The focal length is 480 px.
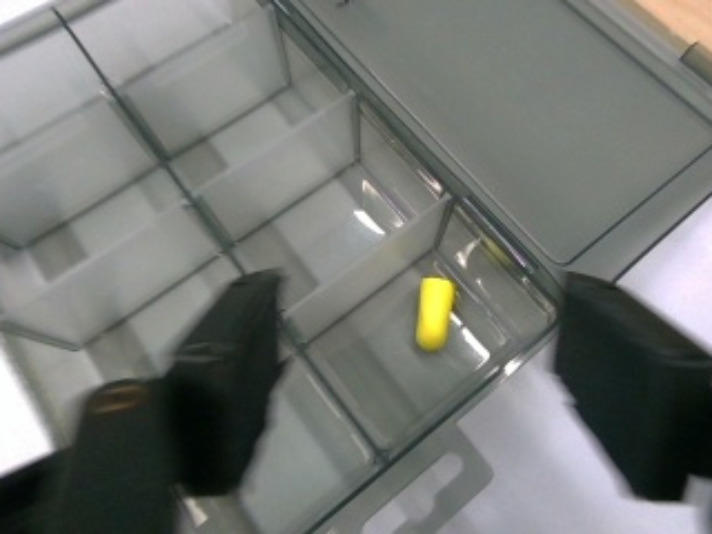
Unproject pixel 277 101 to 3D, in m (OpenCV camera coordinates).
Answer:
(-0.033, -0.070, 0.205)

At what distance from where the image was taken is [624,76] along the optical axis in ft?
0.65

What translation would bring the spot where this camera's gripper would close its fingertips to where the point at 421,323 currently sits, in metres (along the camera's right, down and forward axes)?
(0.010, 0.010, 0.050)

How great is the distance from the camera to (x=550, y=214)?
0.18 meters

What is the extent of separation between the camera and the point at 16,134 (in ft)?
0.65

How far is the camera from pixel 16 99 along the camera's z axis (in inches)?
7.33

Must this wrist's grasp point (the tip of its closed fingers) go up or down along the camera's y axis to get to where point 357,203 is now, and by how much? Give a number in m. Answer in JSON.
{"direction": "up", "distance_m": 0.033}

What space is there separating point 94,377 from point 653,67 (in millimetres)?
249

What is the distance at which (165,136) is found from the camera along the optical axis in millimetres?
186

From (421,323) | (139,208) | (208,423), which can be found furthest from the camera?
(139,208)

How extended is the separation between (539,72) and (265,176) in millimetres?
126

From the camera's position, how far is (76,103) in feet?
0.67

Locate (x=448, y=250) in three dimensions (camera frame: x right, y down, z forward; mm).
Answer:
(34, -6, 178)

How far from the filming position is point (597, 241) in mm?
172

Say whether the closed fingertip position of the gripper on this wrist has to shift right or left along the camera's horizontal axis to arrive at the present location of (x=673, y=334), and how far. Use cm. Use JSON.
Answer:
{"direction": "right", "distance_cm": 3.4}

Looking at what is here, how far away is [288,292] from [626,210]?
0.424 feet

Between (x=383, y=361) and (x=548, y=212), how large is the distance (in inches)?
3.23

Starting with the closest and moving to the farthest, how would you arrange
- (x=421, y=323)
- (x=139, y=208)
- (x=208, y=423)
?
(x=208, y=423) < (x=421, y=323) < (x=139, y=208)

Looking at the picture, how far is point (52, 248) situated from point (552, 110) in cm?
20.4

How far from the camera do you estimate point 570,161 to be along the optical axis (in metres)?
0.18

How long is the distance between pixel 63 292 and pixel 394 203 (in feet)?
0.37

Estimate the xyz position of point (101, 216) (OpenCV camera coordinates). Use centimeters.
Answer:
(-9.9, -1.9, 18.9)

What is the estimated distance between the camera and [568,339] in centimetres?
8.7

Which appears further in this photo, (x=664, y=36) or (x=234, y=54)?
(x=664, y=36)

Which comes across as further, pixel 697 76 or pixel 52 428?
pixel 697 76

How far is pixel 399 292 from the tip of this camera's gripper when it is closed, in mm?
63
